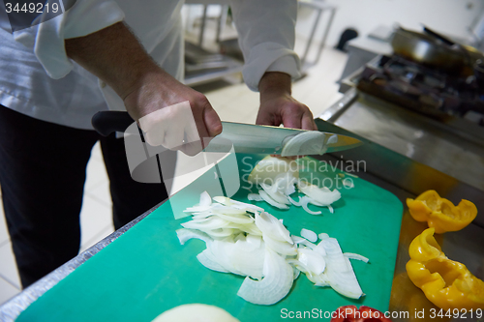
the pile of onion slices at x=265, y=251 z-depth = 39.8 cm.
the knife at x=249, y=136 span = 35.4 cm.
larger object (the pile of onion slices at x=265, y=251 vs the yellow bell pepper at x=441, y=212) = The pile of onion slices.
